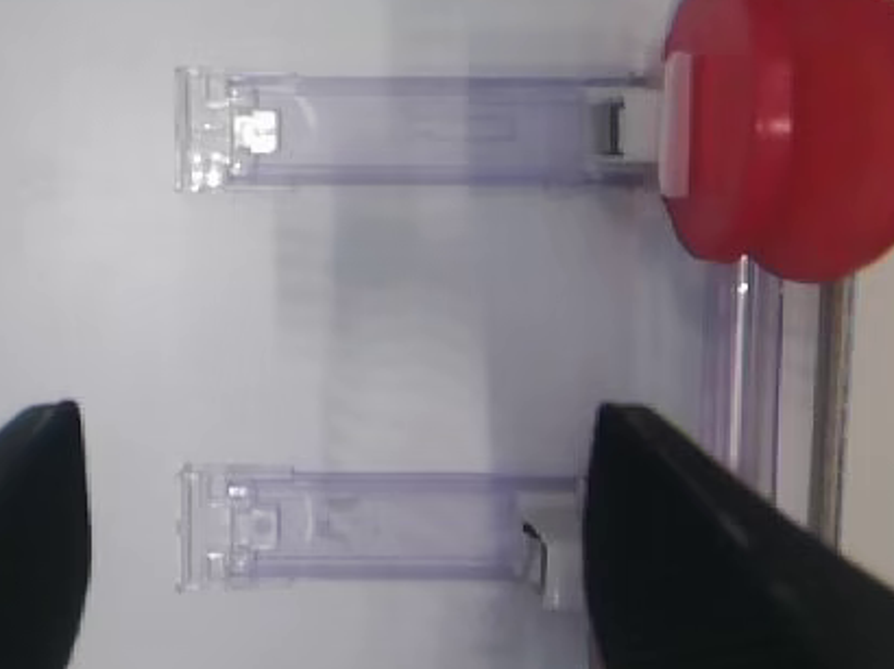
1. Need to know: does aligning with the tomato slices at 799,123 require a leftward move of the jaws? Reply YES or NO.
NO
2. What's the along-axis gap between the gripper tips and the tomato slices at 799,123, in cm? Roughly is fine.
It's 14 cm.
